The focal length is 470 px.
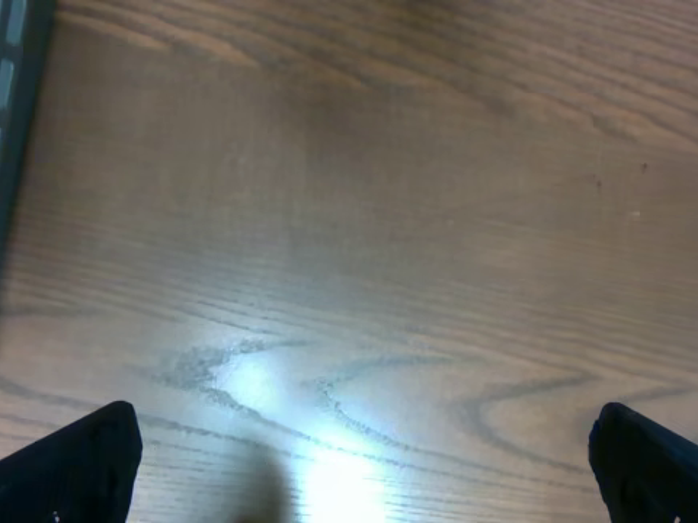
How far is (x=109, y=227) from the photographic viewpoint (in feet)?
1.05

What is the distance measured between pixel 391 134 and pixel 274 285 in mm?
133

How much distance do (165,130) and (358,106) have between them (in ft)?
0.43

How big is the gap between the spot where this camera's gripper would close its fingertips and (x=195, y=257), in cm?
25.7

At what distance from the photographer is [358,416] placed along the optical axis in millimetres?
344

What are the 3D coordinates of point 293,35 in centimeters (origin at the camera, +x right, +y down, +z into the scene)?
(-3.7, -15.2, 31.8)

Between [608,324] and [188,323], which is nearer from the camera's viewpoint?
[188,323]

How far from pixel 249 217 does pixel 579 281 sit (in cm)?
24.6

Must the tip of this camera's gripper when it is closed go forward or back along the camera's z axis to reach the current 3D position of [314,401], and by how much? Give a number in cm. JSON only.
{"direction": "forward", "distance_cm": 24.6}

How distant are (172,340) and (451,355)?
0.651ft

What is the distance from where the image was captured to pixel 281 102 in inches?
12.65

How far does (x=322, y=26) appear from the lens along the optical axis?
1.046 feet

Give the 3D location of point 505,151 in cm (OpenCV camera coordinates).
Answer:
(11.2, -7.9, 33.5)

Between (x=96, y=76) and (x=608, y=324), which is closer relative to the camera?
(x=96, y=76)

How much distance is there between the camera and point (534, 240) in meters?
0.34

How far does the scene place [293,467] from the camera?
344 mm

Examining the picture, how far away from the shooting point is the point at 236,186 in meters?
0.32

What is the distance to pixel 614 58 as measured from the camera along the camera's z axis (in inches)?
13.17

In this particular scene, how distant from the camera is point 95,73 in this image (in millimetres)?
311

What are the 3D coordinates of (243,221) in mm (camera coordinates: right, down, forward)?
(-72, -27, 326)

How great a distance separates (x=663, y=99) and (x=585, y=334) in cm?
18.5

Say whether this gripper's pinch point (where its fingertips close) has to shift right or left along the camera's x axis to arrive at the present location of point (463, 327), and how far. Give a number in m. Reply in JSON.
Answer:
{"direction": "right", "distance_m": 0.082}

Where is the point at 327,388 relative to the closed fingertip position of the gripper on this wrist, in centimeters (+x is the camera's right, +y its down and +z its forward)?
(-1.7, 5.8, 24.5)

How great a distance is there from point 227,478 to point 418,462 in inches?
5.49

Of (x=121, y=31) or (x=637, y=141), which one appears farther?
(x=637, y=141)
